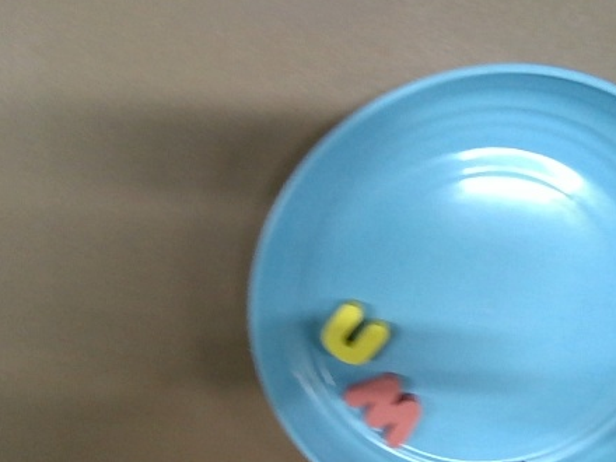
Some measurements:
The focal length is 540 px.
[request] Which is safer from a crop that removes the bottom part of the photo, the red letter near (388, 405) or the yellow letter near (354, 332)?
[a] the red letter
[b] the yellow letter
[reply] [b]
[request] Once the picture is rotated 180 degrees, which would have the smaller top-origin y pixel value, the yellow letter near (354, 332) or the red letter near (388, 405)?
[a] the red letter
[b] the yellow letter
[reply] [a]
